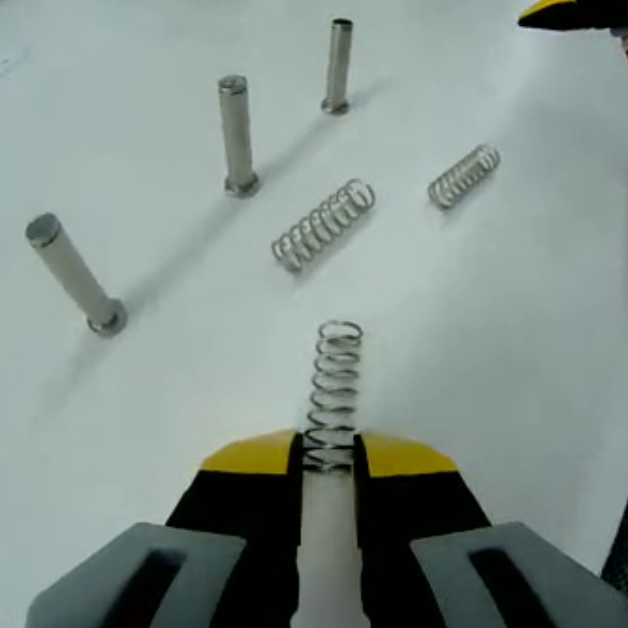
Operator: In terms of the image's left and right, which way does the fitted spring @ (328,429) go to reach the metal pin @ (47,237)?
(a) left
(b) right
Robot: a
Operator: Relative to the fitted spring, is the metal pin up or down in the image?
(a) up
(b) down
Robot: a
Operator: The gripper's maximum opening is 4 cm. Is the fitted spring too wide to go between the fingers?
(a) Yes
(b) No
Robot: b
